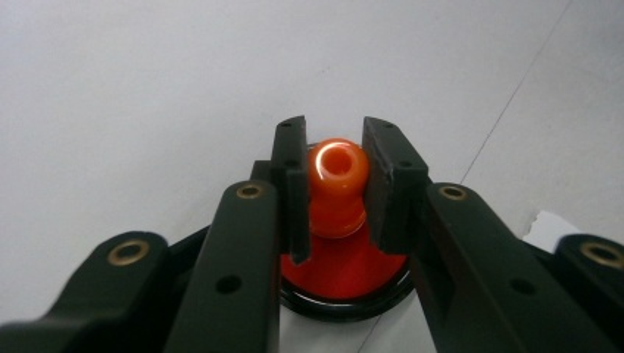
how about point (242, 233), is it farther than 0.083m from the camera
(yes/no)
No.
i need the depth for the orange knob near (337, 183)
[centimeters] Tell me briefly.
The orange knob near (337, 183) sits 9.5cm from the camera.
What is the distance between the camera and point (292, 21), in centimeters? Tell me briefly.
The camera is separated from point (292, 21) by 19.1cm.
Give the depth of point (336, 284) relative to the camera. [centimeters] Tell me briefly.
In this image, the depth of point (336, 284) is roughly 10.4cm.
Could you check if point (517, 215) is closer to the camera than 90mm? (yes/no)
No.
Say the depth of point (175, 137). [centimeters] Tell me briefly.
The z-distance from the camera to point (175, 137) is 14.9cm.
